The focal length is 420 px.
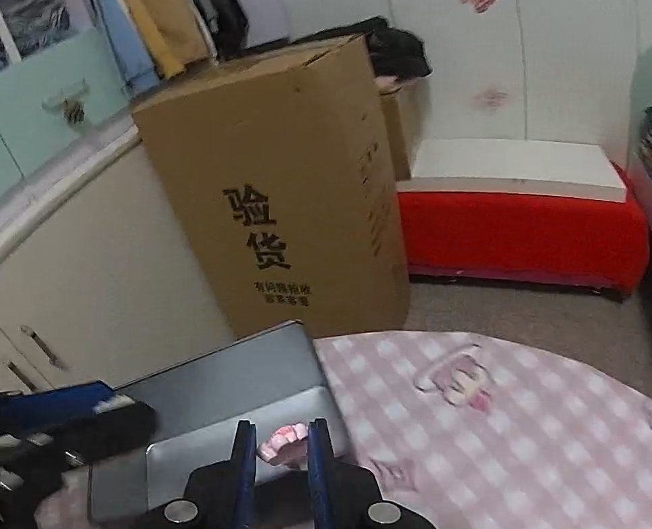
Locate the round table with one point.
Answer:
(517, 450)

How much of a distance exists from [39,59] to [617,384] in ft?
3.486

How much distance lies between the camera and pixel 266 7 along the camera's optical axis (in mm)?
1166

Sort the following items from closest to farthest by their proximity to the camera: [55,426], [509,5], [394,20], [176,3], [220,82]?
[55,426]
[220,82]
[176,3]
[509,5]
[394,20]

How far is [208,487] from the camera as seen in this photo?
8.0 centimetres

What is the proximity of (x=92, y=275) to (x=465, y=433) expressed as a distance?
0.770m

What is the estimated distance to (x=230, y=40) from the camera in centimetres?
114.1

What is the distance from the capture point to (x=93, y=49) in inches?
31.44

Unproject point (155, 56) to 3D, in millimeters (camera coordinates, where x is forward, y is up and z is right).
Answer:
(859, 518, -387)

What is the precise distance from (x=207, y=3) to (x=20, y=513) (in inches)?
50.99

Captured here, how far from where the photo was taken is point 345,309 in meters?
0.992

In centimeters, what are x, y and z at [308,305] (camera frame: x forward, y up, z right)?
(101.6, -9.9, -4.4)

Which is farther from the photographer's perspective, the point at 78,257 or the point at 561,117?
the point at 561,117

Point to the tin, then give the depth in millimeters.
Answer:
(227,375), 224 millimeters

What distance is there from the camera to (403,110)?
110.9 cm

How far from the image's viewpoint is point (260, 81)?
66.4 centimetres

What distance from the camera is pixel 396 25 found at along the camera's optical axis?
3.814 feet

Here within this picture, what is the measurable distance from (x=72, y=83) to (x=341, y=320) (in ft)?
2.843

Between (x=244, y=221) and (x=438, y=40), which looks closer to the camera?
(x=244, y=221)
